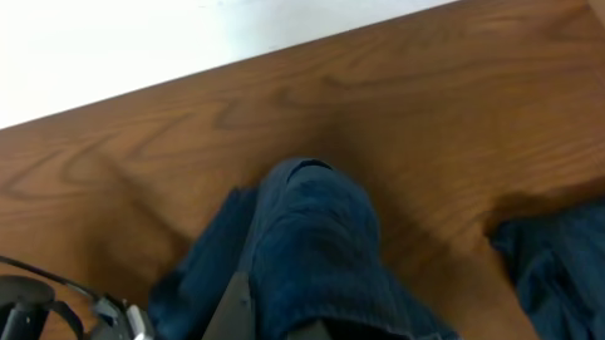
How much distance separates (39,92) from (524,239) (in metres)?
0.64

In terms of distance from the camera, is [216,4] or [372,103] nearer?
[216,4]

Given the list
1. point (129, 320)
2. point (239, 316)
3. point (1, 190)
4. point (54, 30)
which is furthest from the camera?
point (1, 190)

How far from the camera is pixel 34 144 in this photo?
1.928 feet

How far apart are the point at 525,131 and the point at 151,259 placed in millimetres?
514

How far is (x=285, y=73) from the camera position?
1.968 feet

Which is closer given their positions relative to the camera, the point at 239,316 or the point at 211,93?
the point at 239,316

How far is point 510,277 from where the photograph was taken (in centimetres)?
49.4

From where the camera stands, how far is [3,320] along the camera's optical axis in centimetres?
30.2

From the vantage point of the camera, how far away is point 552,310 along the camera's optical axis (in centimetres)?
42.6

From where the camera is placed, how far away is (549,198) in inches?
20.50

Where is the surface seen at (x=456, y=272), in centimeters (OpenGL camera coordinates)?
(17.8, -12.0, -49.9)

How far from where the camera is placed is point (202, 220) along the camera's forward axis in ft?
1.76

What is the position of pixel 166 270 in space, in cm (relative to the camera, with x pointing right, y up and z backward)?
(-17.7, -13.0, -51.8)

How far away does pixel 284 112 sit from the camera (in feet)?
1.90

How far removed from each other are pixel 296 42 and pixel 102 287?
0.44 meters

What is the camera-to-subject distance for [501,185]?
20.84 inches

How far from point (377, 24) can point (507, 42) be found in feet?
0.60

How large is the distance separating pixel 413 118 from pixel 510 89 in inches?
5.32

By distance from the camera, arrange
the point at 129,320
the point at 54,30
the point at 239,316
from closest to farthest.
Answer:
the point at 239,316
the point at 129,320
the point at 54,30

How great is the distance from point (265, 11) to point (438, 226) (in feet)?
1.15

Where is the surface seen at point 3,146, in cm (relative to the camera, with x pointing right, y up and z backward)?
(-46.8, 3.7, -59.1)

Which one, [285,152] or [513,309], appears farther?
[285,152]
